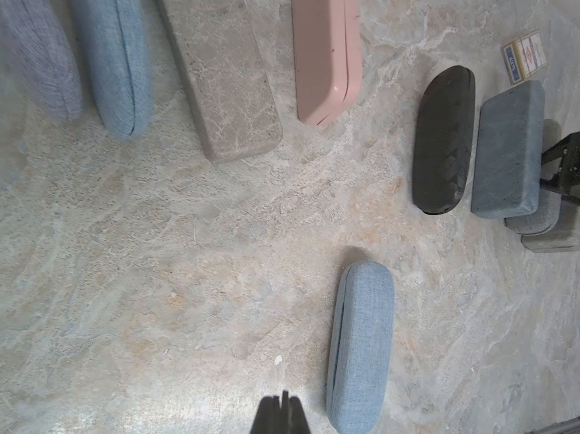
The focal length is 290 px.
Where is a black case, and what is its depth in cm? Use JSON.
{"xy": [447, 104], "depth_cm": 32.7}
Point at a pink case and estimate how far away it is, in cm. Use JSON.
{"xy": [326, 4], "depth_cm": 23.4}
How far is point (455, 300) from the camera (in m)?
0.386
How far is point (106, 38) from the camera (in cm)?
17.5
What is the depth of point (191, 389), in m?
0.240
